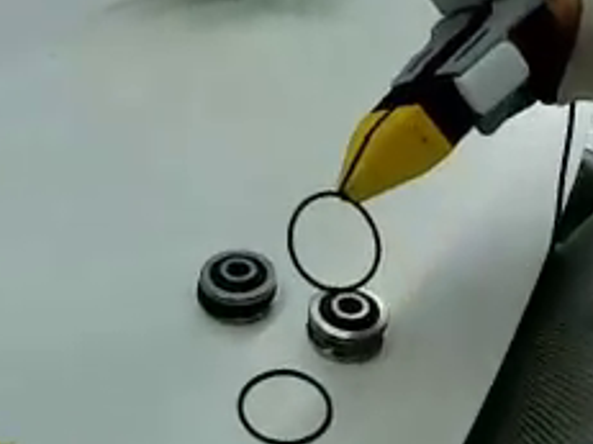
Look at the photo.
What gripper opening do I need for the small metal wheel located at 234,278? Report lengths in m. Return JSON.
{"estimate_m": 0.042}

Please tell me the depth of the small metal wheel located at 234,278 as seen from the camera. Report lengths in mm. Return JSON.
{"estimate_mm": 284}

